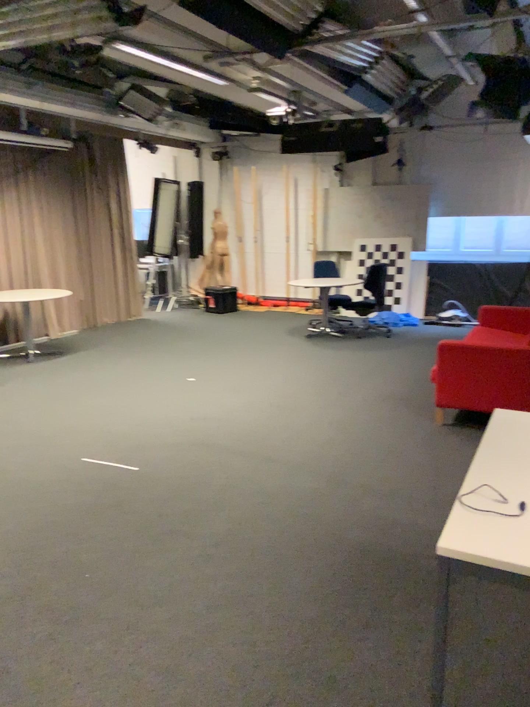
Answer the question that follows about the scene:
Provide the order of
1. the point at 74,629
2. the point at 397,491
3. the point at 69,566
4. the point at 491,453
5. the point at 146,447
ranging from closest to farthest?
the point at 491,453
the point at 74,629
the point at 69,566
the point at 397,491
the point at 146,447

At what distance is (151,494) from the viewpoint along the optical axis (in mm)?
3307

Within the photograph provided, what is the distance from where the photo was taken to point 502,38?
407cm

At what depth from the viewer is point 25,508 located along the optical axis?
3.16 m

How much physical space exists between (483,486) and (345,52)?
3.70 meters

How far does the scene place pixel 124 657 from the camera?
2.08 meters

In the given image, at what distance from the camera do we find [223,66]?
15.8ft

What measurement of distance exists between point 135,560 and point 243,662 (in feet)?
2.66

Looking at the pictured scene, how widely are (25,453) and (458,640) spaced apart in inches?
116

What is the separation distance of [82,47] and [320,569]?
10.8ft

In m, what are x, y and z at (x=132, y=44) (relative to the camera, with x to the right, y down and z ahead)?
(-0.92, -2.10, 4.08)

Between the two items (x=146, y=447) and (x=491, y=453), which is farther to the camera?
(x=146, y=447)

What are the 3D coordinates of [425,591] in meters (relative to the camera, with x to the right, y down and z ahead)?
(0.67, 1.03, 2.45)

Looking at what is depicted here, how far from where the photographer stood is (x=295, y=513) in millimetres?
3086

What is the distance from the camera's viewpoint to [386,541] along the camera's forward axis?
111 inches

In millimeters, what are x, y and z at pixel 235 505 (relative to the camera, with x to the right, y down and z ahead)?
(-159, 868, 3182)

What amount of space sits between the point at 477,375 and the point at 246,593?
2553 millimetres

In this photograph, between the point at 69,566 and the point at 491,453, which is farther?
the point at 69,566

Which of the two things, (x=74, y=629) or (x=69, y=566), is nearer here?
(x=74, y=629)

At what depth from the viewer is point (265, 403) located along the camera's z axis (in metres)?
4.95

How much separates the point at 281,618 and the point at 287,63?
4.01 meters

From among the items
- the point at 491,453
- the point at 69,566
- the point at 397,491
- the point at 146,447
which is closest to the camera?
the point at 491,453

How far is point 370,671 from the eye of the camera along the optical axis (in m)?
2.00
